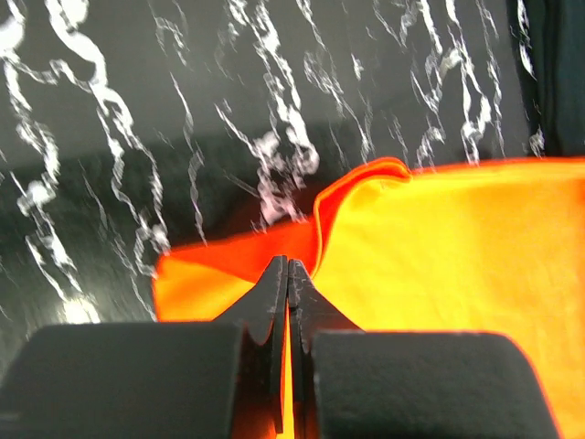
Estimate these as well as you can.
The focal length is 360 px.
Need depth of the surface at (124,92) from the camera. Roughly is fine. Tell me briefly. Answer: 252 millimetres from the camera.
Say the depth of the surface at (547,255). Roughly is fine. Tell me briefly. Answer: Its depth is about 404 millimetres.
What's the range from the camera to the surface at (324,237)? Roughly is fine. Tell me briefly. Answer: Approximately 288 millimetres.
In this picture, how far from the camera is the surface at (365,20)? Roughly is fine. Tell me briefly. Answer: Roughly 323 millimetres from the viewpoint.
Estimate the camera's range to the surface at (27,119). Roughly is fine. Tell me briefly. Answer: Roughly 231 millimetres.
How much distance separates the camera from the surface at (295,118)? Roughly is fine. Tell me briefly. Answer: Close to 299 millimetres.
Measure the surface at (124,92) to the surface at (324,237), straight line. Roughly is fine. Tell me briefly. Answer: Best guess: 182 millimetres.
